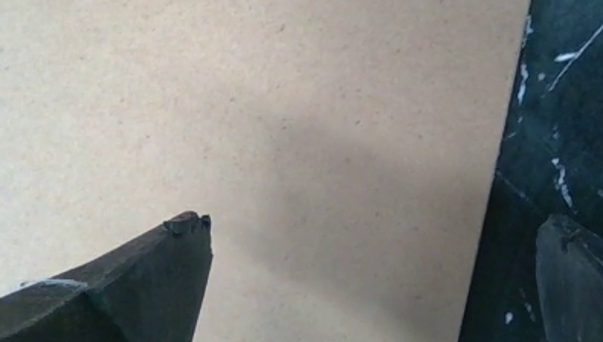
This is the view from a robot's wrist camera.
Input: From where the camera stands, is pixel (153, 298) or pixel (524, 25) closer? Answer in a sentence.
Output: Out of pixel (153, 298) and pixel (524, 25), closest to the camera is pixel (153, 298).
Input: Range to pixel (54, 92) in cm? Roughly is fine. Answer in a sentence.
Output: Looking through the camera, pixel (54, 92) is about 23 centimeters away.
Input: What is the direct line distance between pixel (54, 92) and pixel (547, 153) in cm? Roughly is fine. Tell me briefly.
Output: Straight-line distance, pixel (54, 92) to pixel (547, 153): 16 centimeters.
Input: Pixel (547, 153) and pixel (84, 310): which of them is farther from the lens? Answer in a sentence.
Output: Looking at pixel (547, 153) and pixel (84, 310), the one further back is pixel (547, 153).
